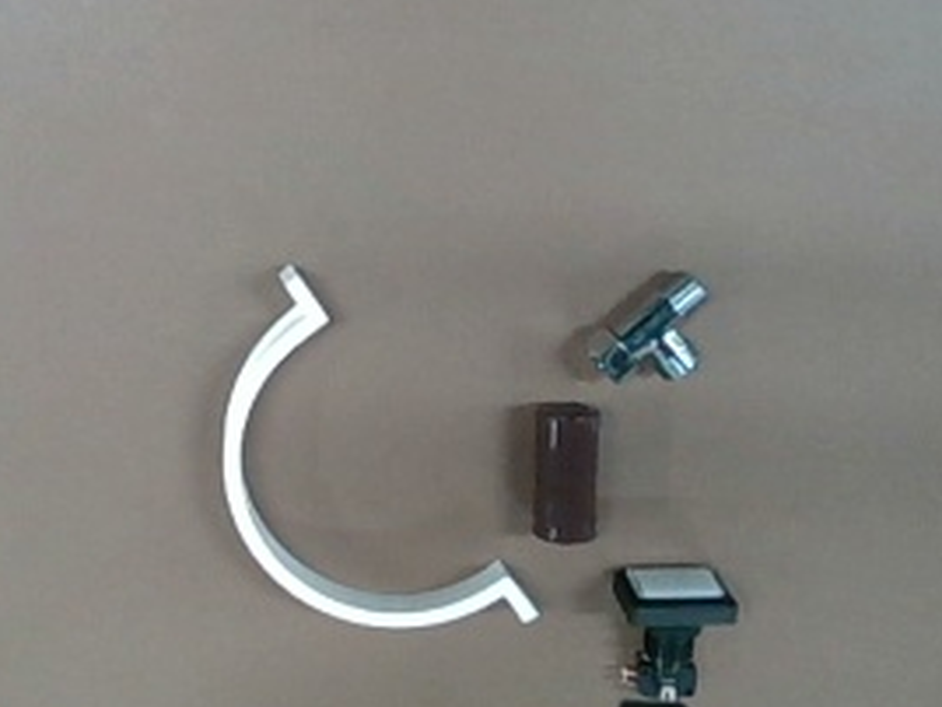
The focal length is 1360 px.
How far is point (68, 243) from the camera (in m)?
0.62
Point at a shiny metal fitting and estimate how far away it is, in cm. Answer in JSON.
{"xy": [653, 330], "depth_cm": 61.8}
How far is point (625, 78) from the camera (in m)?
0.62
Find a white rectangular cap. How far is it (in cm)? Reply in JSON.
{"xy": [674, 603], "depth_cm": 62.8}
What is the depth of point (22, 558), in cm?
63.8
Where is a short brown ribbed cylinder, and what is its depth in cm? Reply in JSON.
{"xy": [569, 470], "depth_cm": 62.1}
